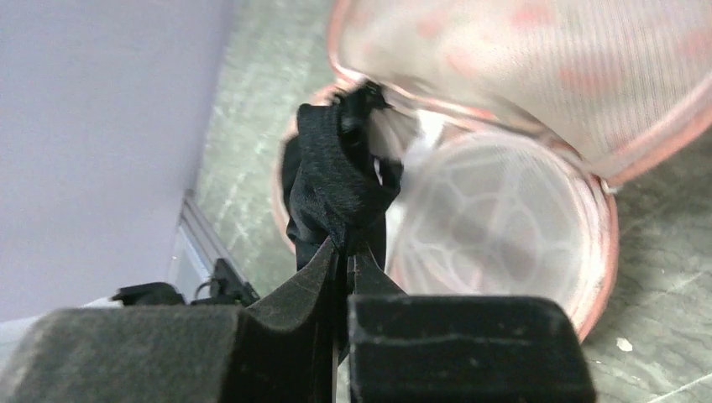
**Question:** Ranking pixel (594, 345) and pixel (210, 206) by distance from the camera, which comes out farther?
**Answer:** pixel (210, 206)

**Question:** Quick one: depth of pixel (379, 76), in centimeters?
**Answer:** 32.1

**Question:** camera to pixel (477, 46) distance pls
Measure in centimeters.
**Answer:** 22.0

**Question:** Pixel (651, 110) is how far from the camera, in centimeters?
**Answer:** 15.9

